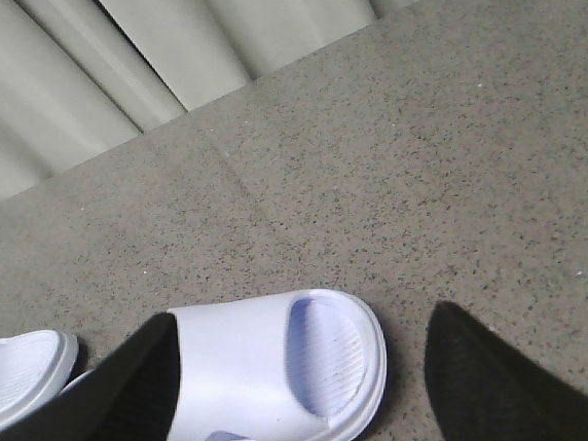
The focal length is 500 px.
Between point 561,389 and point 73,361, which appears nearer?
point 561,389

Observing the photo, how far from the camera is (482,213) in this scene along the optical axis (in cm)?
31.4

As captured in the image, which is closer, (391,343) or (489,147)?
(391,343)

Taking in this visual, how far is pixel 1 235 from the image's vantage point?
677 millimetres

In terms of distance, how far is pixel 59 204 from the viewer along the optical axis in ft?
2.151

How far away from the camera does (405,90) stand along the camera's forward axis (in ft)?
1.459

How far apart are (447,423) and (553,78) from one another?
335mm

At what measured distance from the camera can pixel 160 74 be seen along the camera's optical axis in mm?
618

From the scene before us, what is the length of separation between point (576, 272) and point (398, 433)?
0.401 ft

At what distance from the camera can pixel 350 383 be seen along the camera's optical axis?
25.8cm

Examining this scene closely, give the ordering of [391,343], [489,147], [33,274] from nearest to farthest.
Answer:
[391,343] → [489,147] → [33,274]

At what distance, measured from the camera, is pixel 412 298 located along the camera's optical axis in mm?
299

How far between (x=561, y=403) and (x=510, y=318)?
0.668 ft

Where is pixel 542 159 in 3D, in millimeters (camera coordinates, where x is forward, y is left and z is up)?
(318, -158, 39)

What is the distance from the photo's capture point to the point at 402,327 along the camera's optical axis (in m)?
0.290

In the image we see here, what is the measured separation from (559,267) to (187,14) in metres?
0.474

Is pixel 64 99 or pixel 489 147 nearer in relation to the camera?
pixel 489 147

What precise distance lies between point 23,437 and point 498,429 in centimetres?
6.9

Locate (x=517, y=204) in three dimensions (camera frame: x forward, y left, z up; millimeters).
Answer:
(305, -136, 10)

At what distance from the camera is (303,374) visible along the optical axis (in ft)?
0.889

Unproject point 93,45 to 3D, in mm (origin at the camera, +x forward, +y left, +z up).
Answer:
(595, 236, 205)

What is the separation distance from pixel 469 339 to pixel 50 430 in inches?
2.75

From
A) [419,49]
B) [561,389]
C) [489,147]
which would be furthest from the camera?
[419,49]
